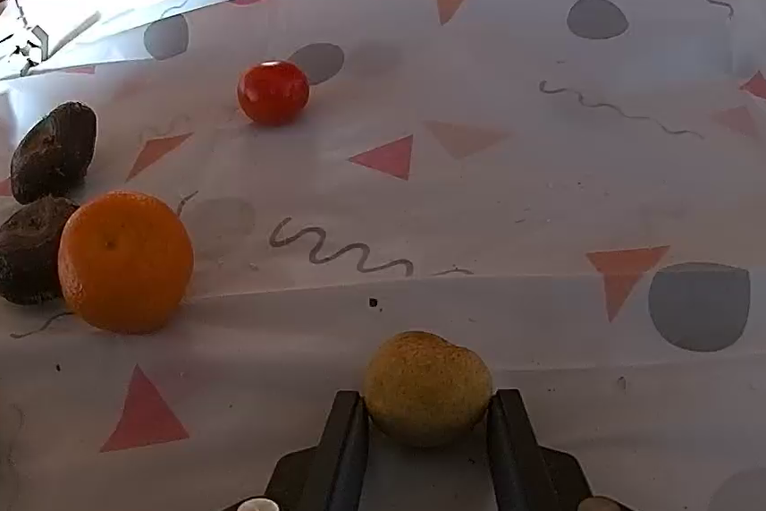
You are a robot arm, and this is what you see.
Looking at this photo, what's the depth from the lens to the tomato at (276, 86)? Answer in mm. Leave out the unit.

208

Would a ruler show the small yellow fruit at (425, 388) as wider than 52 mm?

No

